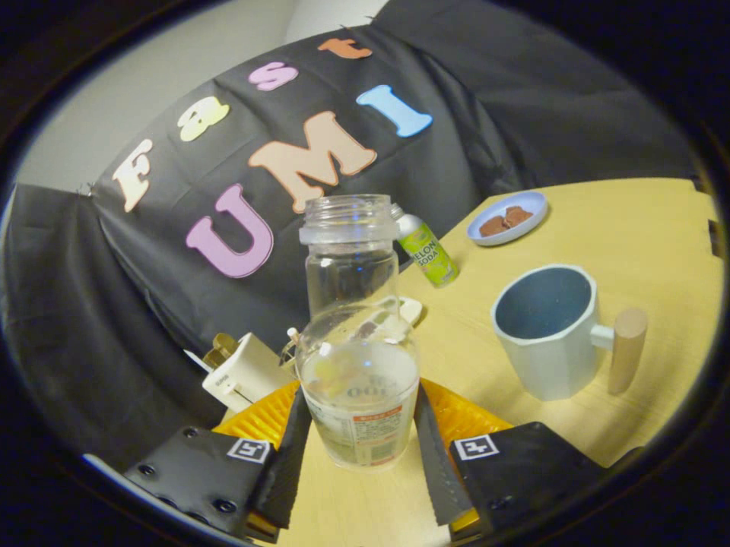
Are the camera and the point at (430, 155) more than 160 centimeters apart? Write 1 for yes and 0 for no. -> 0
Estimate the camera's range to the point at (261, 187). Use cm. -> Approximately 72.8 centimeters.
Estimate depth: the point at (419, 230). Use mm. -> Approximately 421 millimeters.
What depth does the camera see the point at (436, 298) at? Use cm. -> Approximately 43.7 centimeters.
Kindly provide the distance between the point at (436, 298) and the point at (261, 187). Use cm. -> Approximately 67.2 centimeters.
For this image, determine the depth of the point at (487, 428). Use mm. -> Approximately 78 millimeters.
